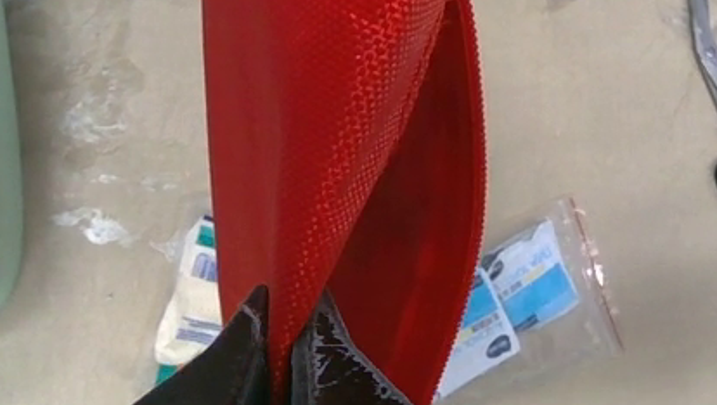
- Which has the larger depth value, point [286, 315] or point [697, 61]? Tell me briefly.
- point [697, 61]
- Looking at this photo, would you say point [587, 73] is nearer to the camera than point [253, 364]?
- No
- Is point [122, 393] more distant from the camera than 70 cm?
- No
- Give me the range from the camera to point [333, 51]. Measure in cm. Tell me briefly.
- Roughly 9.6 cm.
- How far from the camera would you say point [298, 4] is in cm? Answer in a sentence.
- Point [298, 4] sits about 10.0 cm away.
